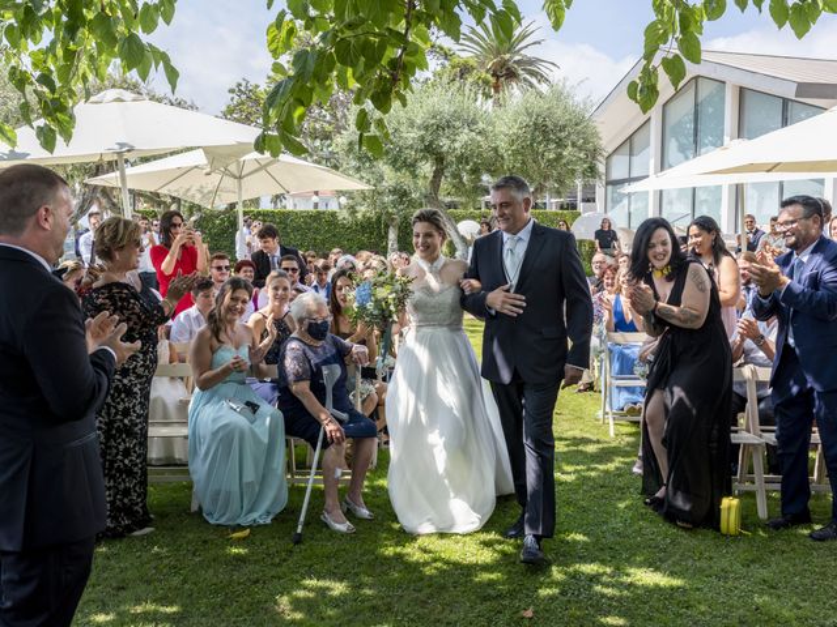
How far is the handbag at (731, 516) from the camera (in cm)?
535.2
